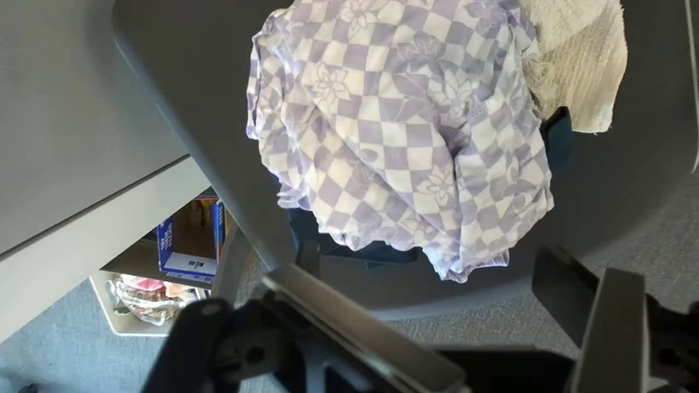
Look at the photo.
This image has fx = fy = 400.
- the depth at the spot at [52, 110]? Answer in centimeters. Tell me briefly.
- The distance between the lens and the spot at [52, 110] is 45.0 cm.
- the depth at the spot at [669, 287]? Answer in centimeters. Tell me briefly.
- The distance between the lens and the spot at [669, 287] is 117.7 cm.
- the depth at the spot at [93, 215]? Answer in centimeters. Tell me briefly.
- The distance between the lens and the spot at [93, 215] is 57.5 cm.
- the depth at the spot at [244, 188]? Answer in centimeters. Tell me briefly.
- The distance between the lens and the spot at [244, 188] is 44.2 cm.
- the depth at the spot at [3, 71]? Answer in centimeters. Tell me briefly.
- The distance between the lens and the spot at [3, 71] is 37.5 cm.
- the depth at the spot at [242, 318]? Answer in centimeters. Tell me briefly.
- The distance between the lens and the spot at [242, 318] is 10.8 cm.
